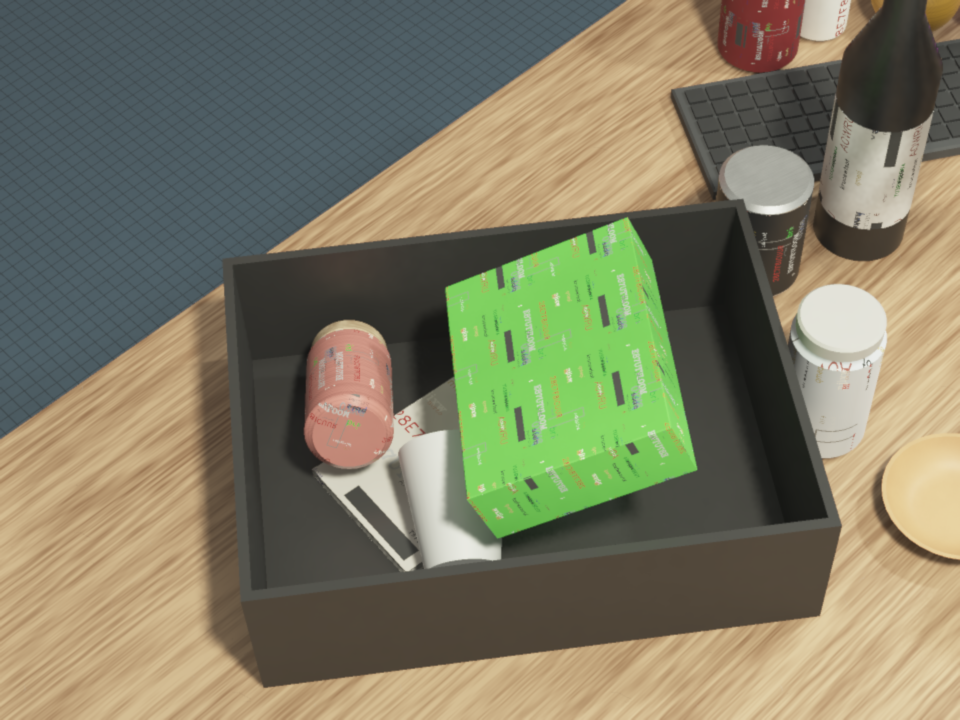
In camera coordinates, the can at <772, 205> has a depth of 1.38 m.
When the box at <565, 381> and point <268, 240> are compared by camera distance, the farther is point <268, 240>.
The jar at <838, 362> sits 1.27 m from the camera.
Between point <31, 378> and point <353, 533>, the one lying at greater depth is point <31, 378>.
